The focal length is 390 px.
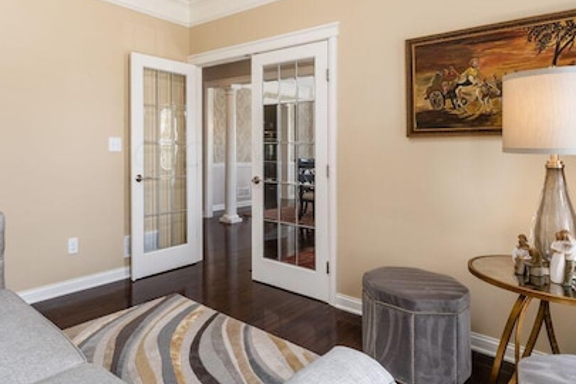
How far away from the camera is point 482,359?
2528mm

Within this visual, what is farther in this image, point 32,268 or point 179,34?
point 179,34

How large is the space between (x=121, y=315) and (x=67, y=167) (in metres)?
1.24

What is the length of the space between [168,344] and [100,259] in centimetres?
129

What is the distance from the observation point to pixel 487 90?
242cm

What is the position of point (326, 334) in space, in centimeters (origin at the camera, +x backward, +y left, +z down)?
(-263, -21, 89)

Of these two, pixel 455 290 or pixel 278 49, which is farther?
pixel 278 49

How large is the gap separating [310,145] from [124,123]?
1.66 metres

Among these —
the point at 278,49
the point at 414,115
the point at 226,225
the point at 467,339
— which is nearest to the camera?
the point at 467,339

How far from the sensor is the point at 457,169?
8.40 ft

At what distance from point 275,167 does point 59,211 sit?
1803 mm

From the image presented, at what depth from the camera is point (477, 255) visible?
2556mm

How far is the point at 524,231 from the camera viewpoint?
2415 mm

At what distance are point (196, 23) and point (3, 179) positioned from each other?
7.64ft

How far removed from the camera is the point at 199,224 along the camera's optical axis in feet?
12.9

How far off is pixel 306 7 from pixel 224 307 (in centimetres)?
239

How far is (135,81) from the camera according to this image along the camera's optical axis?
3.20 m

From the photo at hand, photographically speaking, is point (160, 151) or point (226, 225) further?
point (226, 225)

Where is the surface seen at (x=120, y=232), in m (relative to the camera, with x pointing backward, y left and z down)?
(-3.31, 1.52, 0.36)

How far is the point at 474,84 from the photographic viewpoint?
2452 millimetres

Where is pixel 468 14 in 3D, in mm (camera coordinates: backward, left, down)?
(-2443, -1057, -1074)

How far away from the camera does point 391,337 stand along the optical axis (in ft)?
7.10

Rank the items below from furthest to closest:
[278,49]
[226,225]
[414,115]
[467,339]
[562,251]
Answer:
[226,225] → [278,49] → [414,115] → [467,339] → [562,251]
